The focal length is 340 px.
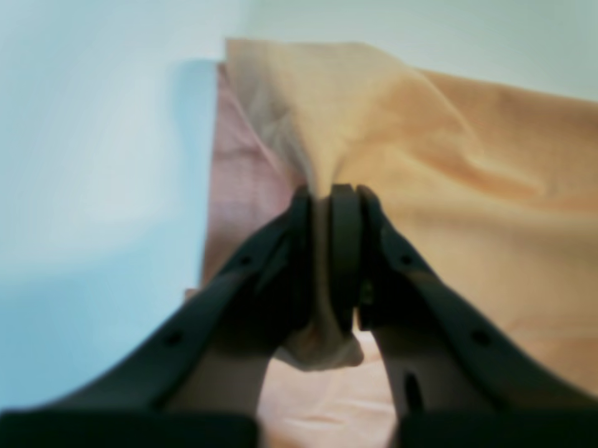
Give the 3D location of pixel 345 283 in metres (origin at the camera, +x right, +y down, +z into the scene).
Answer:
(0.013, 0.017, 0.096)

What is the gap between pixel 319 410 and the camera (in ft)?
0.481

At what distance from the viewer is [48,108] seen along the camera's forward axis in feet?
0.535

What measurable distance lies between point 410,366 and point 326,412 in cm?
8.6

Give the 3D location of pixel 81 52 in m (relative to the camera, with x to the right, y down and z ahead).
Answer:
(-0.099, -0.079, 0.165)

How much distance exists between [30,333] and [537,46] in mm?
274

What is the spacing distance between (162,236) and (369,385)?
0.111 metres

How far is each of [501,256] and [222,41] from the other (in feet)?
0.542

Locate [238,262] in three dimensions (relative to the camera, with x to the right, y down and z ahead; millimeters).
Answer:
(-15, 10, 88)

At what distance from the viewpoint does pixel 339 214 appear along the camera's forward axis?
96 mm

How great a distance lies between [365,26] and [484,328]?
156 mm

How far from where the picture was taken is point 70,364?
5.99 inches

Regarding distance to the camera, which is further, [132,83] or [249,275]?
[132,83]

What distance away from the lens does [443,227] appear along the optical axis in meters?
0.146

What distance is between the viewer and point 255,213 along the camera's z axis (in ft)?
0.513

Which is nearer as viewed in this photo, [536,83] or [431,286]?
[431,286]

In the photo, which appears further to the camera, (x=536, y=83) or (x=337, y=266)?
(x=536, y=83)

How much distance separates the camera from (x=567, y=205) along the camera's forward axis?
0.486ft

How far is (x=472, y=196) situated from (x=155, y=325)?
0.498ft

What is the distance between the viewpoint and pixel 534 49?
0.162m

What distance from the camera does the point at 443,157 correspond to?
0.485ft
